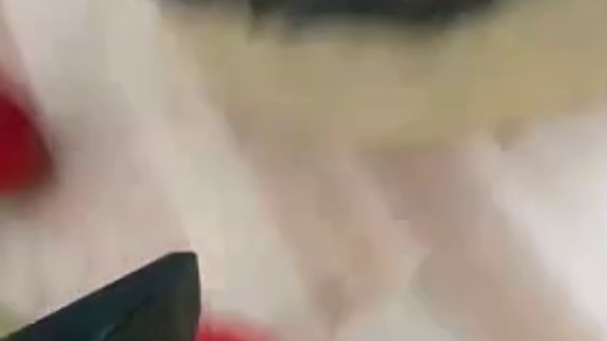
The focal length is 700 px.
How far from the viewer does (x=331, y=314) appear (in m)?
0.286

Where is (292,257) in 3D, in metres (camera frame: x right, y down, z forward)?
(-0.004, 0.037, 0.302)

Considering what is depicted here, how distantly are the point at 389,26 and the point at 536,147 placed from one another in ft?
0.284

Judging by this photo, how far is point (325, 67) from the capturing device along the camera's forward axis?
32.7 cm

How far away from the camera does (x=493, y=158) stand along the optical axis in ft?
0.921

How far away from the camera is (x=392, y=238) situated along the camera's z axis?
287 mm

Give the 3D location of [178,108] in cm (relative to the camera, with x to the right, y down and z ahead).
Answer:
(-6.1, -3.1, 35.7)

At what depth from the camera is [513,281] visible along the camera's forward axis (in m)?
0.260

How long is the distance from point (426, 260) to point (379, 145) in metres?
0.056

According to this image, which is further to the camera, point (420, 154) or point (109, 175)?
point (109, 175)

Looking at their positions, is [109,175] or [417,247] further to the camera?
[109,175]

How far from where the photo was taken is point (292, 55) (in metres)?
0.338

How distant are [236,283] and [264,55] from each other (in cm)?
11.2

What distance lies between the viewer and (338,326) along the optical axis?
28.3 centimetres

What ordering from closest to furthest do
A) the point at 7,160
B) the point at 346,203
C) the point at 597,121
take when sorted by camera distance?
the point at 597,121 → the point at 346,203 → the point at 7,160

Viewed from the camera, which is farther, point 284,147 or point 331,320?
point 284,147

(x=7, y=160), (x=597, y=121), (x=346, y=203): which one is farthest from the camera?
(x=7, y=160)

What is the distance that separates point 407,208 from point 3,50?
0.884ft

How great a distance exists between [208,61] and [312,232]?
111mm

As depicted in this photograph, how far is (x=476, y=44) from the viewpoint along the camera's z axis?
0.301 meters

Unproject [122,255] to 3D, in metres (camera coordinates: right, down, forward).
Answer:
(-0.084, 0.040, 0.339)

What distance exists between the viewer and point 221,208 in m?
0.326

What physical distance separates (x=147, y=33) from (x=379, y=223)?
0.570 ft
